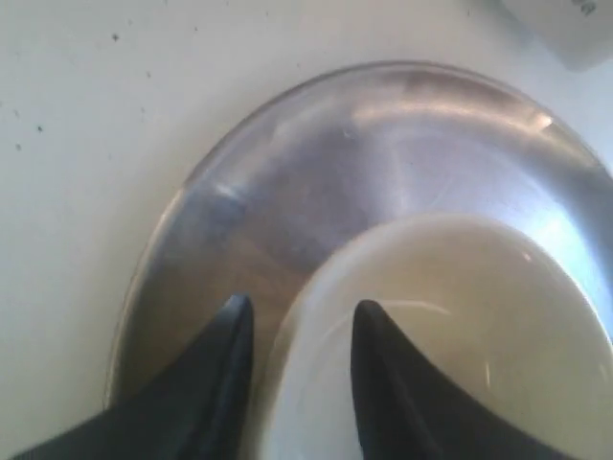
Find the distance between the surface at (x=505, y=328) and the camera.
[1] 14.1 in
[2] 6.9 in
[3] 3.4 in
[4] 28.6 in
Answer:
2
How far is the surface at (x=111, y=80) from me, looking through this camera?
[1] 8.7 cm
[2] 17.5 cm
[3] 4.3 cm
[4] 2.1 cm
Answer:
2
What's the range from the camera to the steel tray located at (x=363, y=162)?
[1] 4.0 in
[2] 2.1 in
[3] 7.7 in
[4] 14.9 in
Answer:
3
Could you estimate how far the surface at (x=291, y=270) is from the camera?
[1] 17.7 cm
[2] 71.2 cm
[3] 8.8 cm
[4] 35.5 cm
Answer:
1
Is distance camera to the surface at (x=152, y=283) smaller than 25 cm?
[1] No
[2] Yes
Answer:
2
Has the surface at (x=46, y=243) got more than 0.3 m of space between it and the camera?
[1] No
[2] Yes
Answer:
1
